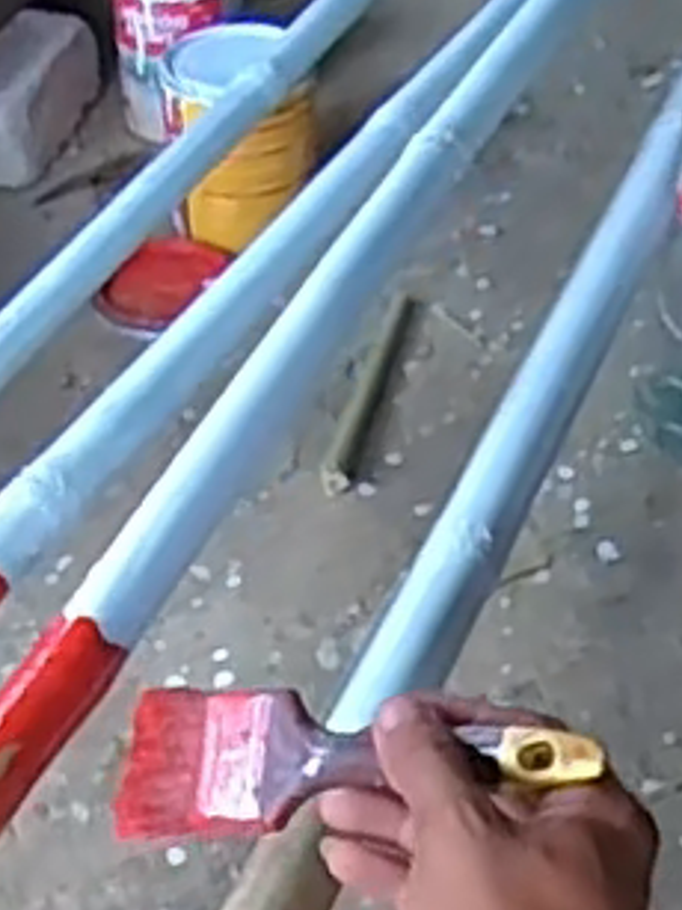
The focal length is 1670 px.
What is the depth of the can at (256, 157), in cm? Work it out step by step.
Edge pixels: (209, 26), (241, 251)
True span ~ 16.3 cm
Span in the image = sqrt((241 - 209)**2 + (251 - 26)**2) = 227 px
Depth = focal length * true span / span in the image = 1670 * 16.3 / 227 = 119.9 cm
